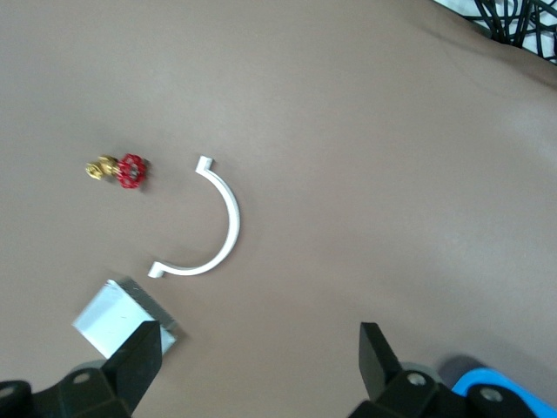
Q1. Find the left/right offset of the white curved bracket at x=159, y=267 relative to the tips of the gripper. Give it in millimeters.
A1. left by 171

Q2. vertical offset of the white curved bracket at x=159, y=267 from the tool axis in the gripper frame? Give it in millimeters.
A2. down by 49

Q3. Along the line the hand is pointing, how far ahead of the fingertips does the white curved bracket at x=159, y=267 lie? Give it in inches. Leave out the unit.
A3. 13.1

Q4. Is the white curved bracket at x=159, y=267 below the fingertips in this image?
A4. no

